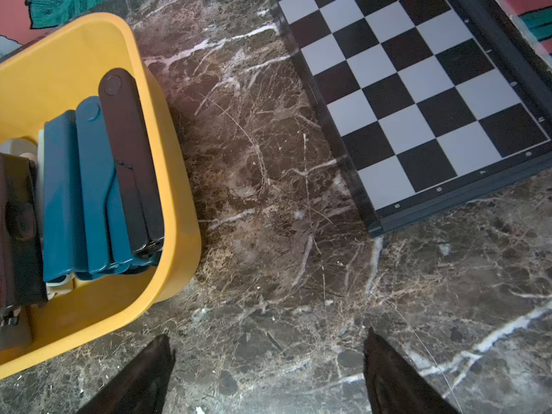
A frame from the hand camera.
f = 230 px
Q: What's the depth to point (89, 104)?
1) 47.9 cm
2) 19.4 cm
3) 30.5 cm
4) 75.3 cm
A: 2) 19.4 cm
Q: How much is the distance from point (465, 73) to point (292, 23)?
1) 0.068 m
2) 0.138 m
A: 2) 0.138 m
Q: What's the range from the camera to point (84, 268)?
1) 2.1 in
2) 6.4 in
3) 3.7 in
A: 2) 6.4 in
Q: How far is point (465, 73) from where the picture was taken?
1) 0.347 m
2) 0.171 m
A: 2) 0.171 m
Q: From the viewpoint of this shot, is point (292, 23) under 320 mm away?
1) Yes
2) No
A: 1) Yes
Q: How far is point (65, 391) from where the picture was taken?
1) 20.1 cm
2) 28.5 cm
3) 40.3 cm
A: 1) 20.1 cm
